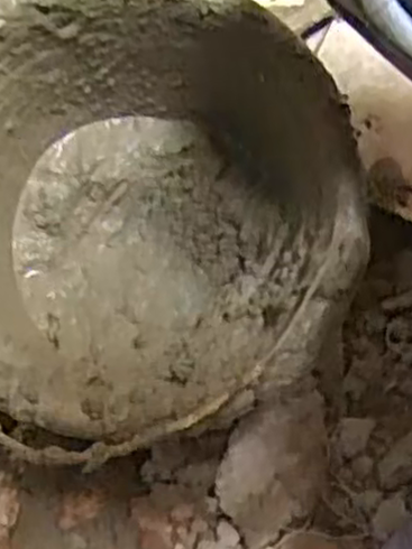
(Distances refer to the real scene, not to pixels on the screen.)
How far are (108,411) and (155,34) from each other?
225mm

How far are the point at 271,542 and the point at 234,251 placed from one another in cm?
19.5

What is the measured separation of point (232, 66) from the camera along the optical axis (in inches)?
20.46

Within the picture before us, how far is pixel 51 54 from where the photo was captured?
51.0 cm

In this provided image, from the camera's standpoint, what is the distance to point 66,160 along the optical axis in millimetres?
584

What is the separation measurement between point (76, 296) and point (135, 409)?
0.176 m

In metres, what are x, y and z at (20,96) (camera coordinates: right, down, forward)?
(-0.110, -0.104, 0.526)

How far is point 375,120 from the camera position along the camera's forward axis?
1.966ft

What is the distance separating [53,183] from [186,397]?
0.213 meters

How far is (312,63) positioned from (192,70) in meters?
0.087

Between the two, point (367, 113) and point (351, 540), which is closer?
point (351, 540)

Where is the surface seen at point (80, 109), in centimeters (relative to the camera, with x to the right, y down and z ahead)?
(-8.0, -10.4, 56.2)

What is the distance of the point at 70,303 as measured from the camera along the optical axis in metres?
0.569

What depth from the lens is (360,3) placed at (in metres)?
0.348

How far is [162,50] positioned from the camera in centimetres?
52.2

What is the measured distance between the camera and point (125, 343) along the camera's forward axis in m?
0.543

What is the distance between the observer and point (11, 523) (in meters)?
0.529

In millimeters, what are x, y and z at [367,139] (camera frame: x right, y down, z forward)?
(114, -94, 599)

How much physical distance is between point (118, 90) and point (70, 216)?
0.091 meters

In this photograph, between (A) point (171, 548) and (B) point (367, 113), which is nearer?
(A) point (171, 548)
